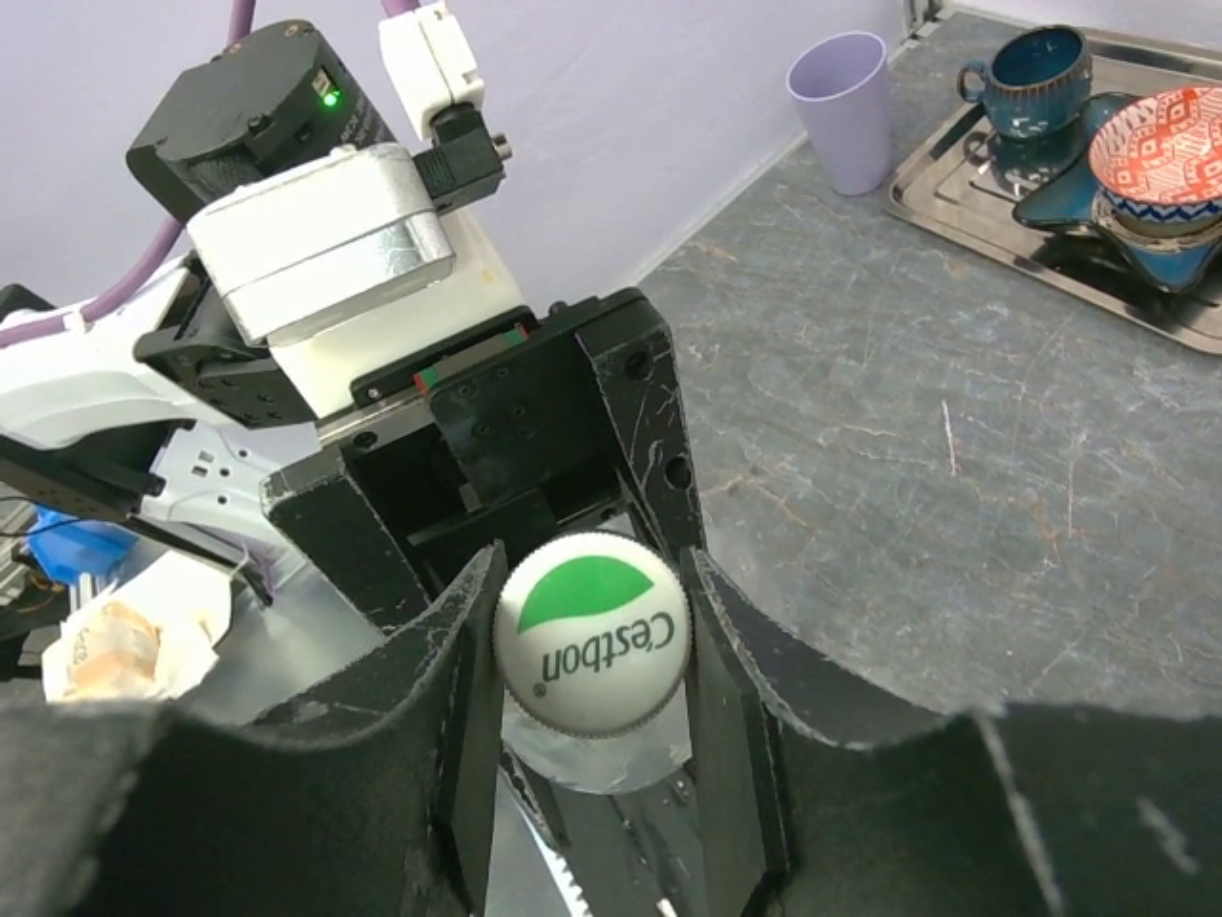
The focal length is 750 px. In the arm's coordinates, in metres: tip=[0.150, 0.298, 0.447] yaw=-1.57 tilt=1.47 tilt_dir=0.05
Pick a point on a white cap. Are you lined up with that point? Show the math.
White cap: at (592, 612)
Spot straight below the gripper: (904, 833)
Error right in the picture ≈ 0.009 m (measured parallel to the ground, though from here the point appears left of the landing spot)
Error up in the picture ≈ -0.020 m (measured parallel to the ground, though from here the point appears above the landing spot)
Picture right, in the arm's axes = (cos(yaw), sin(yaw)) = (cos(-1.57), sin(-1.57)) = (0.001, -1.000)
Picture up, in the arm's axes = (-sin(yaw), cos(yaw)) = (1.000, 0.001)
Move = error right · picture right + error up · picture up = 0.009 · (0.001, -1.000) + (-0.020) · (1.000, 0.001) = (-0.020, -0.009) m
New position = tip + move = (0.150, 0.298) + (-0.020, -0.009) = (0.130, 0.289) m
Distance to move = √((-0.020)² + (-0.009)²) = 0.022 m
Lined up (within 0.02 m)? 0.022 ≥ 0.02, so no
